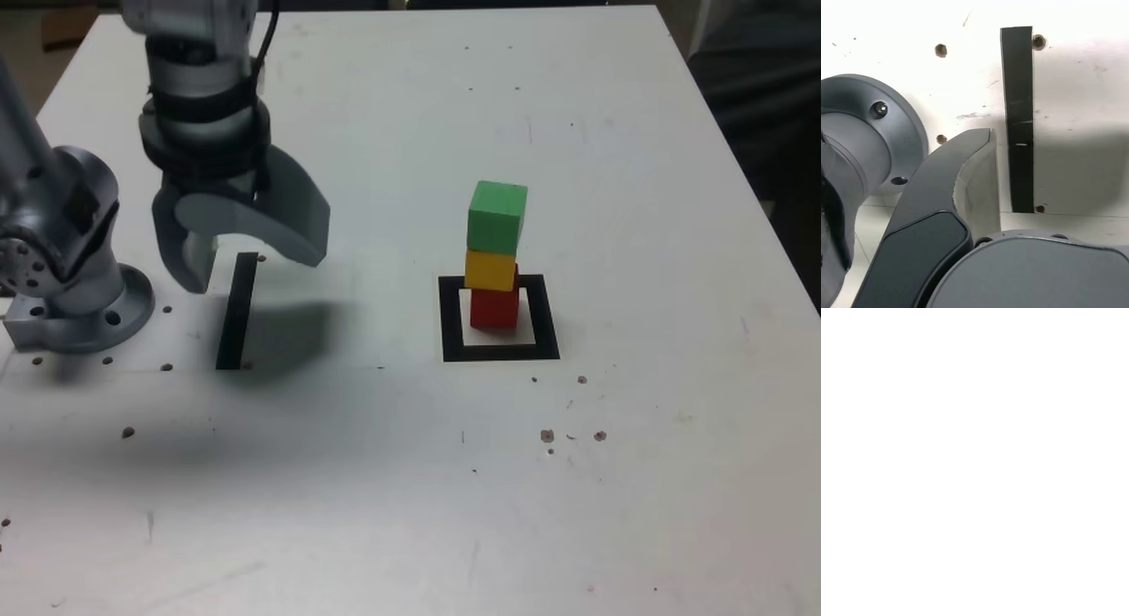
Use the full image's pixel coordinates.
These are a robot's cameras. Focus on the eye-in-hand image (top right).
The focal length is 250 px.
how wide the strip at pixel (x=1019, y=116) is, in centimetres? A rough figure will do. 2 centimetres
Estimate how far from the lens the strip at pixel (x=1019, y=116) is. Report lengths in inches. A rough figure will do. 7 inches
